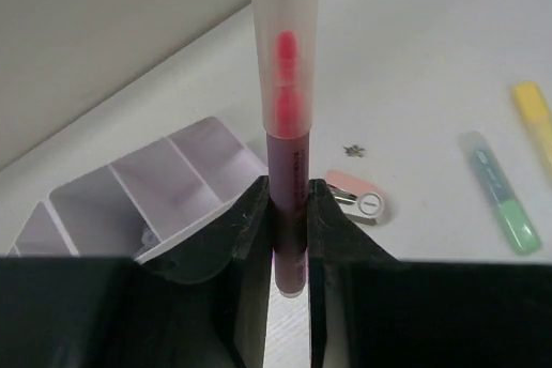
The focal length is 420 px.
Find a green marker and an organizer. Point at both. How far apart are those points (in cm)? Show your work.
Green marker: pixel (519, 231), depth ≈ 35.6 cm
Organizer: pixel (143, 201), depth ≈ 34.9 cm
Gap in the image plane ≈ 32.0 cm
Depth gap = 35.6 − 34.9 = 0.7 cm
Distance = √(gap in the image plane² + depth gap²) = √(32.0² + 0.7²) = 32.0 cm
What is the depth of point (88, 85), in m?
0.505
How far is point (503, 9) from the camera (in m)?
0.470
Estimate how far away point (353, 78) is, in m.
0.473
